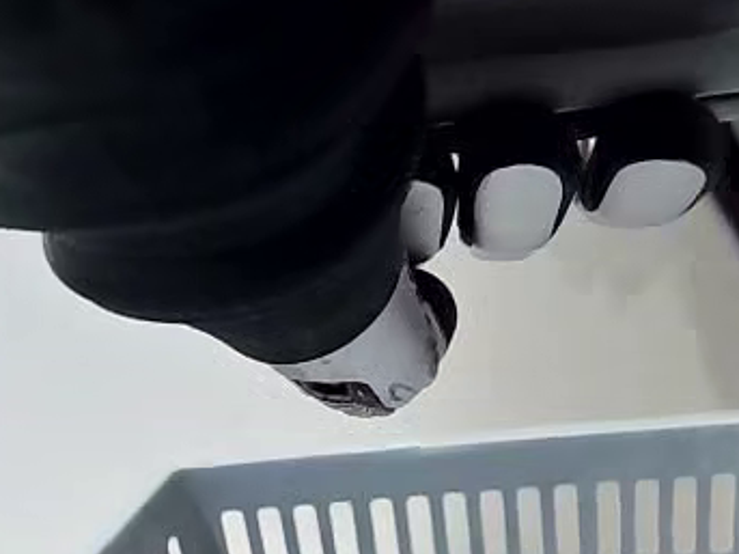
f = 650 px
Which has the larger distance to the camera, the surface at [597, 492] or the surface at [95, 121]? Probably the surface at [597, 492].
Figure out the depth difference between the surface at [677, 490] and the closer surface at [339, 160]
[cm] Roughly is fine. About 15 centimeters.
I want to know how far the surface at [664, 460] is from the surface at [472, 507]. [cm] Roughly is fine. approx 7 centimeters
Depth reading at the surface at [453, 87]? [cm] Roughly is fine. About 12 centimeters from the camera.
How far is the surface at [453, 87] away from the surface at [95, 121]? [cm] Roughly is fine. I get 7 centimeters.
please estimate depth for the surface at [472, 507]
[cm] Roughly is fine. The depth is 24 centimeters.
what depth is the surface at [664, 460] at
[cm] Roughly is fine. Depth: 23 centimeters.
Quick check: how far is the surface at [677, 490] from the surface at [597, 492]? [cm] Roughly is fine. Roughly 3 centimeters in a straight line.
